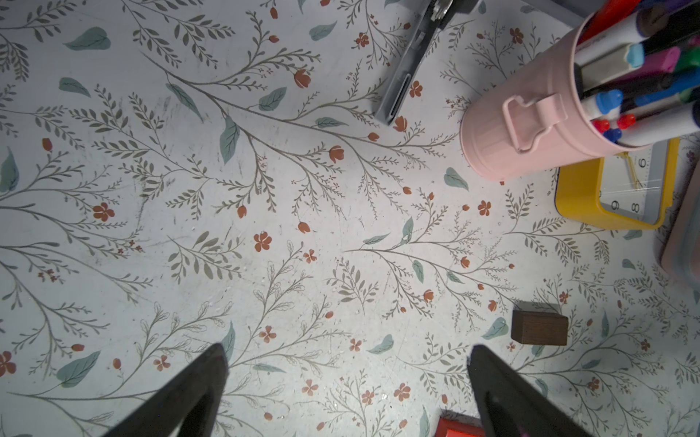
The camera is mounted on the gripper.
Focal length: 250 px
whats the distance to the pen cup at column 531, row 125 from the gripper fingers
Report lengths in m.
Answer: About 0.204 meters.
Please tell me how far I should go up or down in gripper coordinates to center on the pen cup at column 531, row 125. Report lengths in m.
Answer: Up by 0.063 meters.
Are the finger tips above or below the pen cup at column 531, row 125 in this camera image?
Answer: Below.
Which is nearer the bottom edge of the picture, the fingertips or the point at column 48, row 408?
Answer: The point at column 48, row 408.
